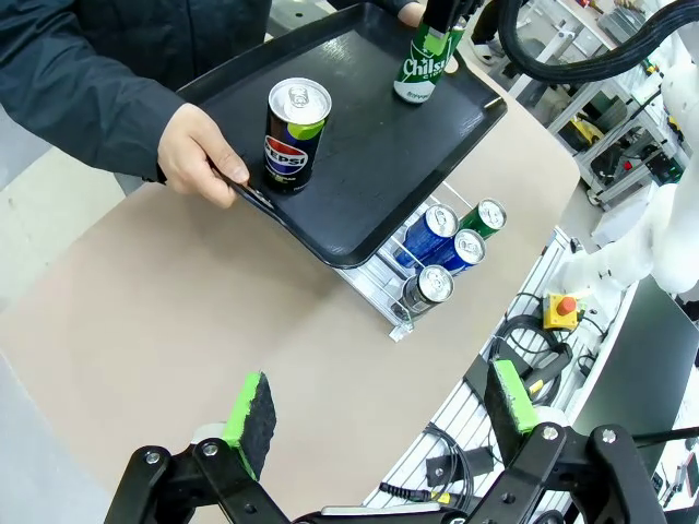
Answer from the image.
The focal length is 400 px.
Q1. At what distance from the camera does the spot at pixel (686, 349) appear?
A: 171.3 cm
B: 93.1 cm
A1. B

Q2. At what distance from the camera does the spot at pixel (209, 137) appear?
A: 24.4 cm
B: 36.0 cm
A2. B

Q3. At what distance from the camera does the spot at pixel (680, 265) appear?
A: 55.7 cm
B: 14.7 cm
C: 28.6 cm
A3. A

